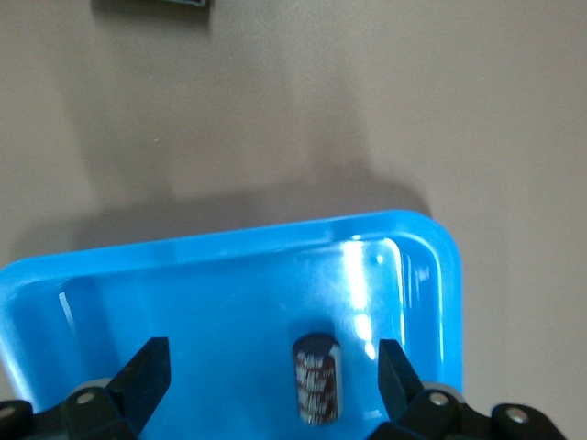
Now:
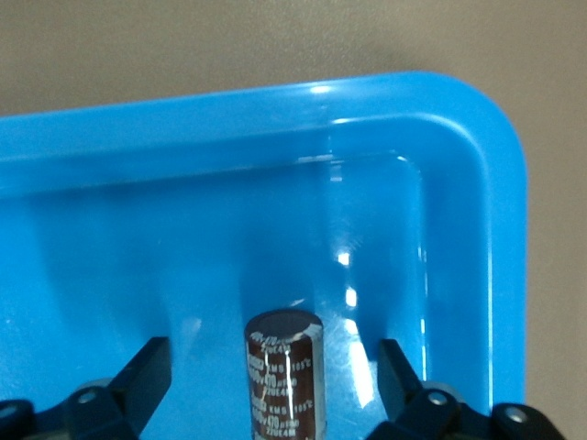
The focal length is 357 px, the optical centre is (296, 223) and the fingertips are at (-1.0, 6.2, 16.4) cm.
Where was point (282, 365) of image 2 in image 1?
[317, 372]
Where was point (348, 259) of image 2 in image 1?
[355, 301]
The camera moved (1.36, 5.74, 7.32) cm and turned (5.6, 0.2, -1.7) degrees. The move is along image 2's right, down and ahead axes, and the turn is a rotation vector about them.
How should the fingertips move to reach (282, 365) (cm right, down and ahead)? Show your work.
In image 1: (317, 372)
Lens distortion: small
Without the rotation = (317, 372) rotated by (-5.6, -0.2, 1.7) degrees = (312, 415)
Shift in y = 415 - 365 = 50 px
Pixels from centre = 415 - 223 = 192 px
Depth = (focal length * move down - pixels from centre * move ahead) / shift = (357 * 5.74 - 192 * 7.32) / 50 = (2049.18 - 1405.44) / 50 = 643.74 / 50 = 12.9 cm
Right of the camera = (x - centre x) * depth / focal length = (282 - 296) * 12.9 / 357 = -0.5 cm
Down from the camera = (y - centre y) * depth / focal length = (365 - 223) * 12.9 / 357 = 5.1 cm
From the fingertips = (right, down, depth) - fingertips = (-0.5, 5.1, 12.9) - (-1.0, 6.2, 16.4) = (0.5, -1.1, -3.5) cm
Is that point where the fingertips would close? maybe
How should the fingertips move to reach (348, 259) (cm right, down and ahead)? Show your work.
In image 1: (355, 301)
Lens distortion: small
Without the rotation = (355, 301) rotated by (-5.6, -0.2, 1.7) degrees = (352, 340)
Shift in y = 340 - 259 = 81 px
Pixels from centre = 340 - 223 = 117 px
Depth = (focal length * move down - pixels from centre * move ahead) / shift = (357 * 5.74 - 117 * 7.32) / 81 = (2049.18 - 856.44) / 81 = 1192.74 / 81 = 14.7 cm
Right of the camera = (x - centre x) * depth / focal length = (348 - 296) * 14.7 / 357 = 2.1 cm
Down from the camera = (y - centre y) * depth / focal length = (259 - 223) * 14.7 / 357 = 1.5 cm
From the fingertips = (right, down, depth) - fingertips = (2.1, 1.5, 14.7) - (-1.0, 6.2, 16.4) = (3.1, -4.7, -1.7) cm
Is that point where the fingertips would close? no
